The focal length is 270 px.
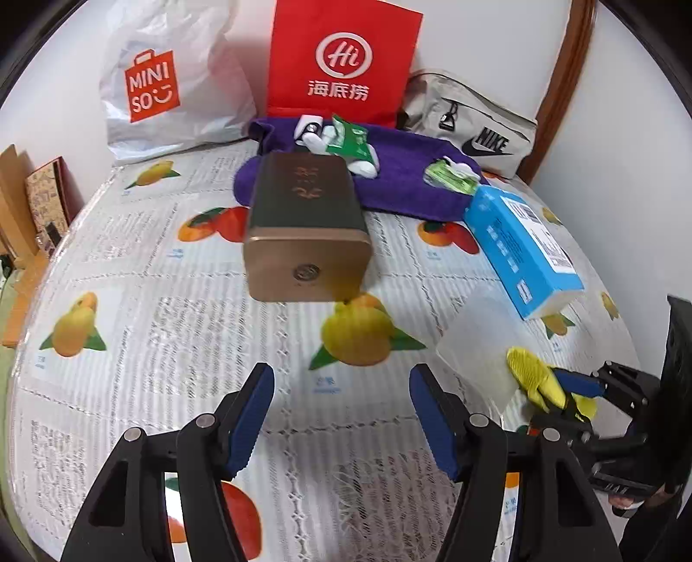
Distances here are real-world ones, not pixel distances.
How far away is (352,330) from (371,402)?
0.176 feet

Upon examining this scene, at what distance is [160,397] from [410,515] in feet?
0.567

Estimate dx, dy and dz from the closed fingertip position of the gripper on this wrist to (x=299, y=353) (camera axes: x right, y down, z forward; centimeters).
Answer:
(-2.7, 0.0, 4.2)

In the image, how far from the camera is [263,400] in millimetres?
99

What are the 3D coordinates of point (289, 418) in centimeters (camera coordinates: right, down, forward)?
(-3.1, 7.1, 14.6)

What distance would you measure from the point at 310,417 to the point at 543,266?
0.240 m

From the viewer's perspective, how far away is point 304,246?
0.153 meters

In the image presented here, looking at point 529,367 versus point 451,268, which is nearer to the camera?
point 529,367

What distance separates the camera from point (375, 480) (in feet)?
0.432

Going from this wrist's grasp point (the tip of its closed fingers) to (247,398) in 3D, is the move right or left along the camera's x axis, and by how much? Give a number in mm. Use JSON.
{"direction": "left", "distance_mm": 34}

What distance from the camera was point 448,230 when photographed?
0.287m

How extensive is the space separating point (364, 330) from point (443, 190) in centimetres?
19.4

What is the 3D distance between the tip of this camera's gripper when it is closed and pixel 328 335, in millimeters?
55

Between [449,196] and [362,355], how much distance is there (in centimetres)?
21.3

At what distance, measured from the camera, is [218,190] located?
26.0cm

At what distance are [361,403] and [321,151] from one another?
0.798 ft

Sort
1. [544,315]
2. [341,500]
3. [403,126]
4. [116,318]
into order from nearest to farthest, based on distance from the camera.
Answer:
1. [341,500]
2. [116,318]
3. [544,315]
4. [403,126]

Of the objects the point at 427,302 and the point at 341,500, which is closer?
the point at 341,500

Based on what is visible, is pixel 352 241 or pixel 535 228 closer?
pixel 352 241

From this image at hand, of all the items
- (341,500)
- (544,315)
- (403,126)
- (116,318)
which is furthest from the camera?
(403,126)

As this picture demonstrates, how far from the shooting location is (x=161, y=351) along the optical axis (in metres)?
0.151

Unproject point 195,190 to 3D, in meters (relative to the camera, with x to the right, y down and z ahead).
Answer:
(-0.169, -0.127, 0.255)

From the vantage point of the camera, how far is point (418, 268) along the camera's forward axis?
0.241m

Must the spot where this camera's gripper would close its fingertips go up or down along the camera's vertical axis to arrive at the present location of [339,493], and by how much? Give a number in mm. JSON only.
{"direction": "down", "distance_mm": 76}

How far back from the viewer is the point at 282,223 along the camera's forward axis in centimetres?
15.2

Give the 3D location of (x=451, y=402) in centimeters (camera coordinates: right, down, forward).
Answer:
(3.9, 3.6, 8.4)

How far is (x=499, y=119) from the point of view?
15.00 inches
